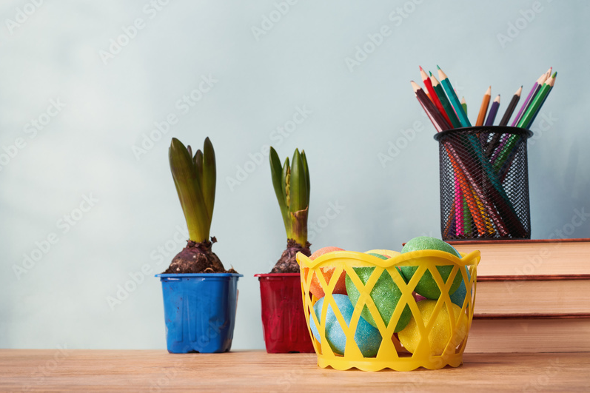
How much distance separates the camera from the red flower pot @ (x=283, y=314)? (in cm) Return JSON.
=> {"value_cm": 70.8}
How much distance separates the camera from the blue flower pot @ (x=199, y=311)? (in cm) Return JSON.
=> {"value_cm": 69.8}
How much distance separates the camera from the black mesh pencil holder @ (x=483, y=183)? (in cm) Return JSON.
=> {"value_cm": 71.2}
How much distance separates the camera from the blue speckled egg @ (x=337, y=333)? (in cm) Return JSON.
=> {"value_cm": 56.7}
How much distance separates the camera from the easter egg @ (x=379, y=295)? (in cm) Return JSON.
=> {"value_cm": 55.2}
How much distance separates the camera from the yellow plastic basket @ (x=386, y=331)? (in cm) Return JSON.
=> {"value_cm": 54.5}
